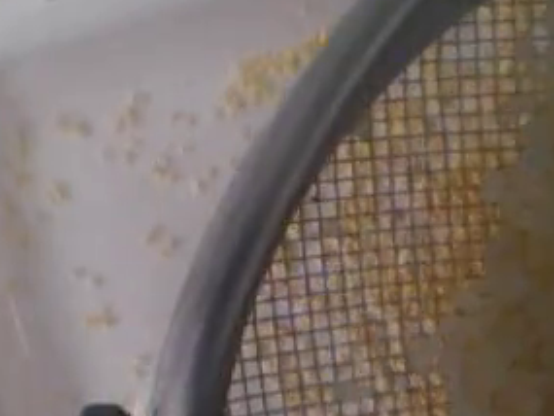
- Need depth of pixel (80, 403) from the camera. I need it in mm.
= 181
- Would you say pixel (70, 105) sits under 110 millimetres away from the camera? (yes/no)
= No
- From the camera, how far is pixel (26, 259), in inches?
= 7.0
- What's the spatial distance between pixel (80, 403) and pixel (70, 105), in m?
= 0.057
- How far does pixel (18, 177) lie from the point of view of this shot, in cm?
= 17.8
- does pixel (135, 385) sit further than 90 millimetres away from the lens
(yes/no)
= Yes
